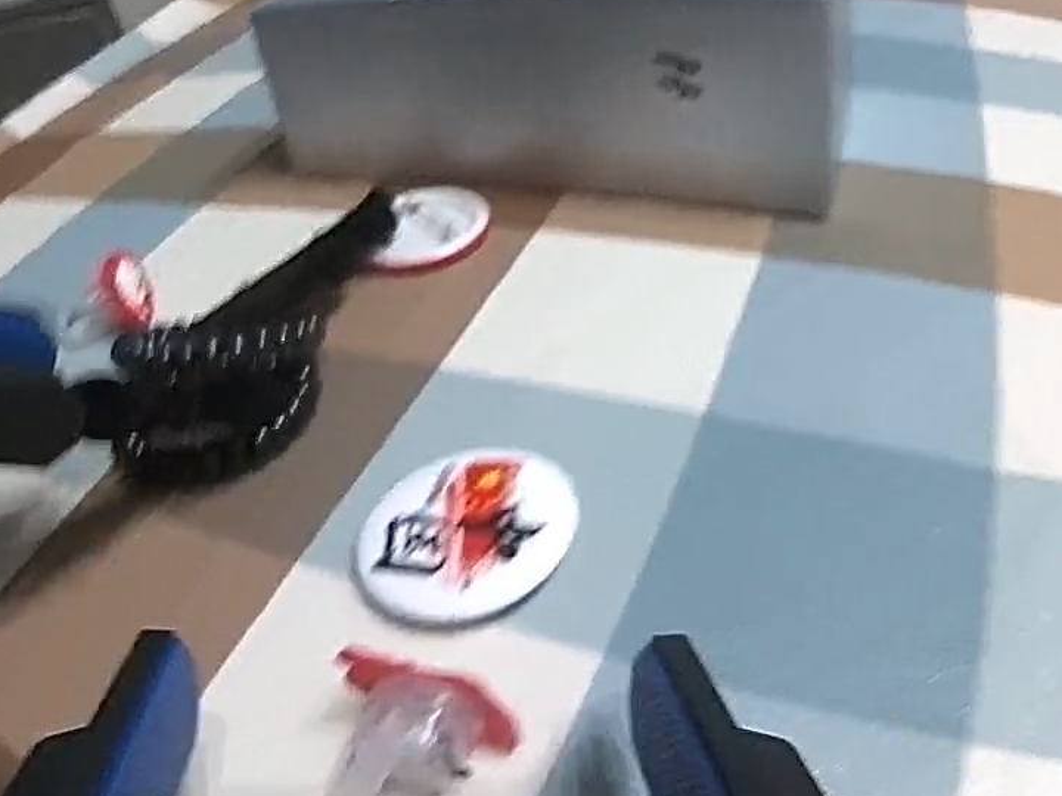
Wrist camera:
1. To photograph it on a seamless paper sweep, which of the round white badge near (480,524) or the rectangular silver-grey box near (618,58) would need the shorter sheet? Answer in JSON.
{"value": "the round white badge"}
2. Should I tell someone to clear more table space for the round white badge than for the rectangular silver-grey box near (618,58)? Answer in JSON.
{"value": "no"}
